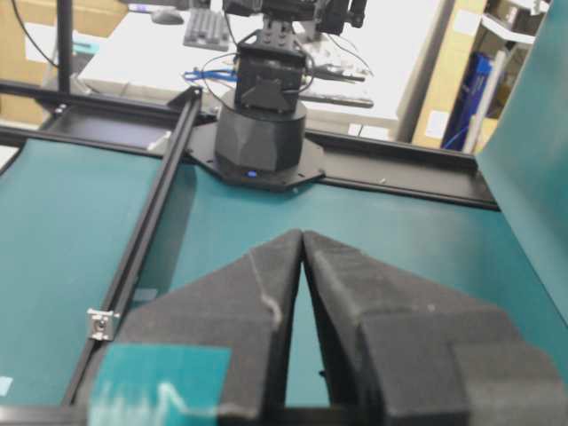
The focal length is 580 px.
Does the spot at pixel (x=60, y=344) appear deeper in the image than the spot at pixel (x=408, y=62)? Answer yes or no. no
How far is the spot at pixel (x=445, y=57) from where the picture was taken? Tell me briefly. The camera is 2059 mm from the spot at pixel (x=445, y=57).
how far between the spot at pixel (x=408, y=62) and the spot at pixel (x=56, y=281)
Tell me briefly. Around 1688 mm, point to point.
Work out how far the spot at pixel (x=513, y=136) is from the camera's viewpoint. Tell me briefly. Approximately 848 mm.
What's the distance from my viewpoint to the spot at pixel (x=513, y=154)? Tell me briefly. It's about 840 mm away.
How far away does the spot at pixel (x=199, y=217) sit from the point where this was shot? Tell me briefly. Its depth is about 699 mm.
